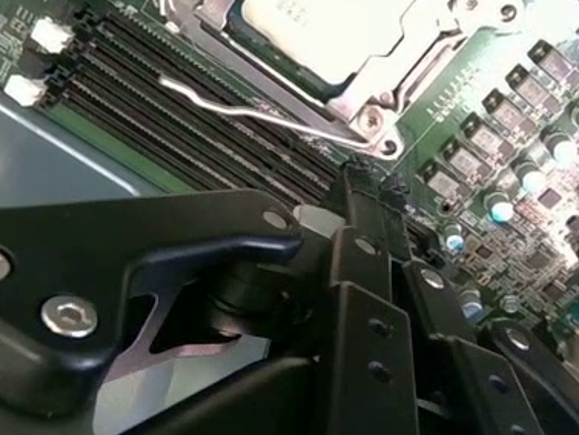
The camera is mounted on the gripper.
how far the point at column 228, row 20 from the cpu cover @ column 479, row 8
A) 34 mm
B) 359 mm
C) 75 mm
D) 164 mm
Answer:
C)
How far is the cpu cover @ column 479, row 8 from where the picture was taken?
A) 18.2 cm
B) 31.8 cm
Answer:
A)
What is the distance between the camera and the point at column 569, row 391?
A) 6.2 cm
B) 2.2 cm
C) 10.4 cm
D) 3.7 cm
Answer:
C)
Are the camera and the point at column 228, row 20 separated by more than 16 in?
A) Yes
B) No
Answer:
B)
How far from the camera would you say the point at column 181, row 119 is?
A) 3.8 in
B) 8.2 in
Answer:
B)
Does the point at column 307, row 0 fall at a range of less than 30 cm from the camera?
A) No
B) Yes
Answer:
B)
